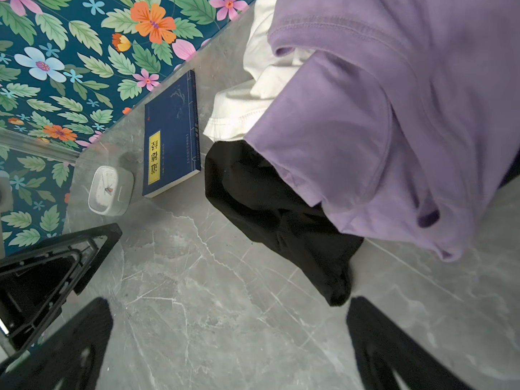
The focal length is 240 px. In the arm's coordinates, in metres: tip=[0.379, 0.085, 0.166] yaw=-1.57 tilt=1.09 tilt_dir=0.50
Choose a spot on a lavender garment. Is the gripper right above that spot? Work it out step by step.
Lavender garment: at (390, 132)
Spot straight below the gripper: (334, 298)
Offset right in the image ≈ 0.060 m
Offset up in the image ≈ 0.097 m
Image right, in the arm's axes = (cos(yaw), sin(yaw)) = (cos(-1.57), sin(-1.57)) = (0.001, -1.000)
Image up, in the arm's axes = (-sin(yaw), cos(yaw)) = (1.000, 0.001)
Move = offset right × image right + offset up × image up = 0.060 × (0.001, -1.000) + 0.097 × (1.000, 0.001) = (0.097, -0.060) m
Goal = tip + move = (0.379, 0.085) + (0.097, -0.060) = (0.476, 0.025) m
Length of the move = √(0.097² + (-0.060)²) = 0.114 m
Lined up (within 0.02 m)? 0.114 ≥ 0.02, so no
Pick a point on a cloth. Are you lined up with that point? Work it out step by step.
Cloth: at (246, 190)
Spot straight below the gripper: (334, 298)
Offset right in the image ≈ -0.055 m
Offset up in the image ≈ 0.082 m
Image right, in the arm's axes = (cos(yaw), sin(yaw)) = (cos(-1.57), sin(-1.57)) = (0.001, -1.000)
Image up, in the arm's axes = (-sin(yaw), cos(yaw)) = (1.000, 0.001)
Move = offset right × image right + offset up × image up = -0.055 × (0.001, -1.000) + 0.082 × (1.000, 0.001) = (0.082, 0.055) m
Goal = tip + move = (0.379, 0.085) + (0.082, 0.055) = (0.461, 0.140) m
Length of the move = √(0.082² + 0.055²) = 0.099 m
Lined up (within 0.02 m)? 0.099 ≥ 0.02, so no
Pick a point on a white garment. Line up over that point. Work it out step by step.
White garment: at (241, 103)
Spot straight below the gripper: (334, 298)
Offset right in the image ≈ -0.029 m
Offset up in the image ≈ 0.141 m
Image right, in the arm's axes = (cos(yaw), sin(yaw)) = (cos(-1.57), sin(-1.57)) = (0.001, -1.000)
Image up, in the arm's axes = (-sin(yaw), cos(yaw)) = (1.000, 0.001)
Move = offset right × image right + offset up × image up = -0.029 × (0.001, -1.000) + 0.141 × (1.000, 0.001) = (0.141, 0.029) m
Goal = tip + move = (0.379, 0.085) + (0.141, 0.029) = (0.520, 0.114) m
Length of the move = √(0.141² + 0.029²) = 0.144 m
Lined up before the move (within 0.02 m)? 0.144 ≥ 0.02, so no
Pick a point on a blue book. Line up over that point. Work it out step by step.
Blue book: at (172, 138)
Spot straight below the gripper: (334, 298)
Offset right in the image ≈ -0.233 m
Offset up in the image ≈ 0.224 m
Image right, in the arm's axes = (cos(yaw), sin(yaw)) = (cos(-1.57), sin(-1.57)) = (0.001, -1.000)
Image up, in the arm's axes = (-sin(yaw), cos(yaw)) = (1.000, 0.001)
Move = offset right × image right + offset up × image up = -0.233 × (0.001, -1.000) + 0.224 × (1.000, 0.001) = (0.224, 0.233) m
Goal = tip + move = (0.379, 0.085) + (0.224, 0.233) = (0.603, 0.318) m
Length of the move = √(0.224² + 0.233²) = 0.323 m
Lined up before the move (within 0.02 m)? 0.323 ≥ 0.02, so no
